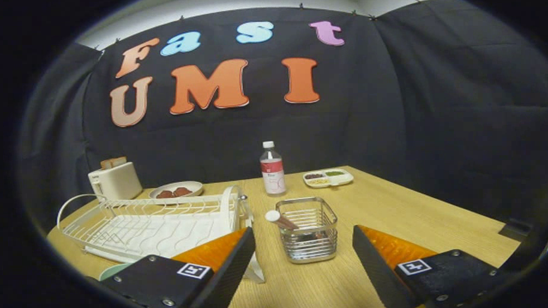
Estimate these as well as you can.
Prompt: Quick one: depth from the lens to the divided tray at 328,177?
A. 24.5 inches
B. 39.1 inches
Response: A

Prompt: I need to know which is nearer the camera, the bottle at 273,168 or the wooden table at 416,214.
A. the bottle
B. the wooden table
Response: B

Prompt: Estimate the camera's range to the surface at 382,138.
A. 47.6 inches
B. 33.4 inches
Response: B

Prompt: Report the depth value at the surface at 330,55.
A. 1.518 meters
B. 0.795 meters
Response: B

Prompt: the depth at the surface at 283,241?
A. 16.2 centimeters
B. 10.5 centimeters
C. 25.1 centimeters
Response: C

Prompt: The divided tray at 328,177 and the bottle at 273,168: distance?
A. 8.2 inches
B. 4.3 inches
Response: A

